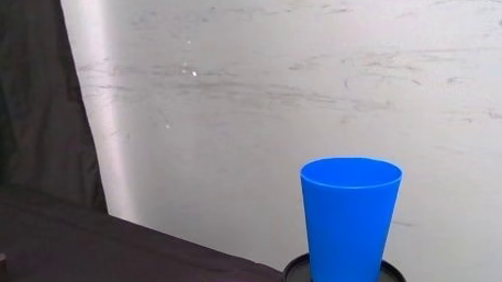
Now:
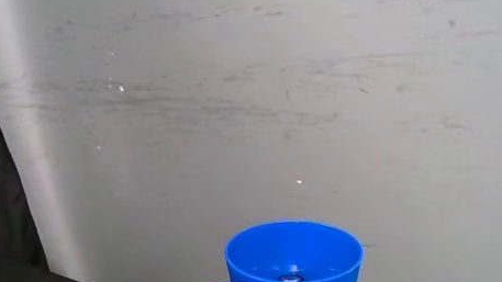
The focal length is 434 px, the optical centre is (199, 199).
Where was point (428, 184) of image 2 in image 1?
[470, 169]
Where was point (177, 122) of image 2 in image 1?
[242, 105]
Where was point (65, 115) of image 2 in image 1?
[140, 96]
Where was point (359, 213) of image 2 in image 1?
[404, 194]
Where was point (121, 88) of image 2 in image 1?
[194, 73]
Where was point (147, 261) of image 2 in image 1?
[202, 233]
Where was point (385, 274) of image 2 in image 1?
[424, 252]
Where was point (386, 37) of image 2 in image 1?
[440, 34]
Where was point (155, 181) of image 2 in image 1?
[217, 159]
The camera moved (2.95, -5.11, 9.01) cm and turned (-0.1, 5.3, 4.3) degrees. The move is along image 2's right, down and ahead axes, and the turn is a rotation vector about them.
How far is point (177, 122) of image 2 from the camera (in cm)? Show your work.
In image 1: (242, 105)
Lens distortion: small
Corrected for the turn = (242, 105) rotated by (0.1, -5.3, -4.3) degrees = (195, 103)
Disparity in y = 103 - 122 = -19 px
Pixels from centre = 103 - 199 = -96 px
Depth = (focal length × move down - pixels from centre × move ahead) / disparity = (434 × (-5.11) - (-96) × 9.01) / (-19) = (-2217.74 - (-864.96)) / (-19) = -1352.78 / (-19) = 71.2 cm
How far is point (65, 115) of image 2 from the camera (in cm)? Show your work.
In image 1: (140, 96)
Lens distortion: small
Corrected for the turn = (140, 96) rotated by (0.1, -5.3, -4.3) degrees = (91, 100)
Disparity in x = 91 - 65 = 26 px
Pixels from centre = 91 - 199 = -108 px
Depth = (focal length × move right - pixels from centre × move ahead) / disparity = (434 × 2.95 - (-108) × 9.01) / 26 = (1280.3 - (-973.08)) / 26 = 2253.38 / 26 = 86.7 cm
